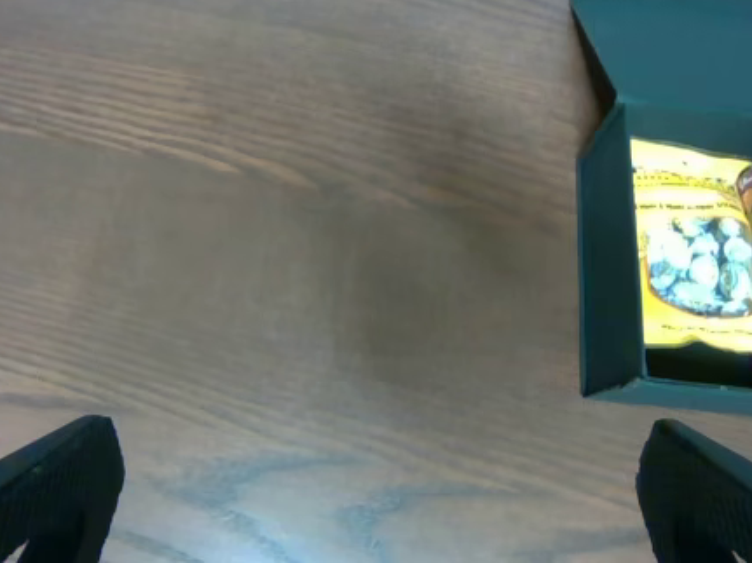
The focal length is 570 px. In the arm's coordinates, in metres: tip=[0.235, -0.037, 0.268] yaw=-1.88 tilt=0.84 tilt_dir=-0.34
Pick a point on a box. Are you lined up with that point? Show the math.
Box: at (717, 81)
Spot straight below the gripper: (353, 471)
Offset right in the image ≈ 0.250 m
Offset up in the image ≈ 0.259 m
Image right, in the arm's axes = (cos(yaw), sin(yaw)) = (cos(-1.88), sin(-1.88)) = (-0.304, -0.953)
Image up, in the arm's axes = (-sin(yaw), cos(yaw)) = (0.953, -0.304)
Move = offset right × image right + offset up × image up = 0.250 × (-0.304, -0.953) + 0.259 × (0.953, -0.304) = (0.171, -0.317) m
Target = tip + move = (0.235, -0.037) + (0.171, -0.317) = (0.406, -0.354) m
Length of the move = √(0.171² + (-0.317)²) = 0.360 m
Lined up (within 0.02 m)? 0.360 ≥ 0.02, so no
